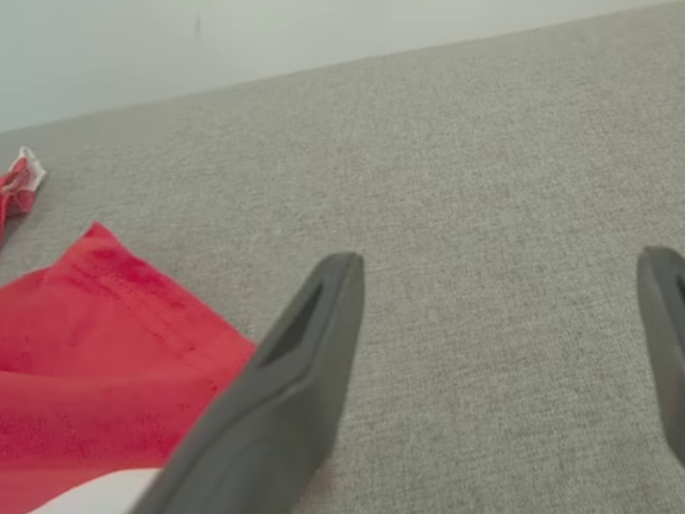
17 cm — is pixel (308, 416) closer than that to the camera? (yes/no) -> Yes.
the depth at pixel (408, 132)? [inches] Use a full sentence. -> In this image, the depth of pixel (408, 132) is roughly 13.4 in.
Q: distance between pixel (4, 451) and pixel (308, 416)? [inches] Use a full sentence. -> The distance from pixel (4, 451) to pixel (308, 416) is 6.6 in.
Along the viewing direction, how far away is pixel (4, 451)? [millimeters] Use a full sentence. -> Pixel (4, 451) lies at roughly 225 mm from the camera.
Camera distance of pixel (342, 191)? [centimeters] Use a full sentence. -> From where the picture was taken, pixel (342, 191) is about 30.7 cm away.
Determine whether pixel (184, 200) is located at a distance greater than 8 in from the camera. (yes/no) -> Yes.
